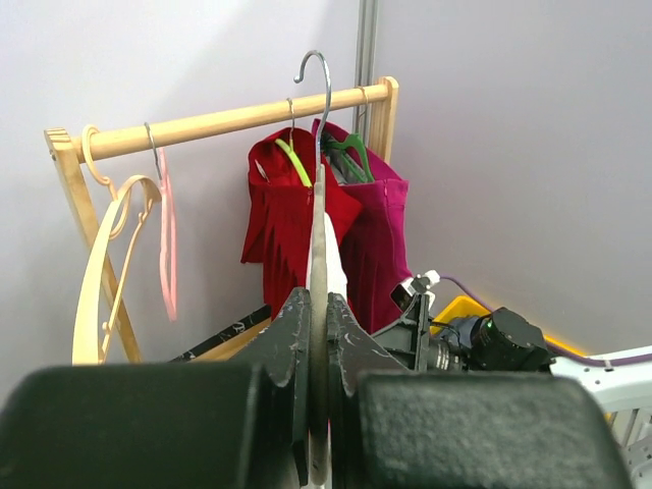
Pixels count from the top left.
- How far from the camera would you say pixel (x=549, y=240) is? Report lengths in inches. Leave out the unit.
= 33
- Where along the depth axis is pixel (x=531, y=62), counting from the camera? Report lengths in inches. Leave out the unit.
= 29
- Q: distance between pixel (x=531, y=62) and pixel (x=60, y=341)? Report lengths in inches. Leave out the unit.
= 39
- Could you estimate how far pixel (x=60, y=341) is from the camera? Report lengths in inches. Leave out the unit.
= 27
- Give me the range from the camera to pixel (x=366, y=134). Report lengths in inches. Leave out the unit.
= 41
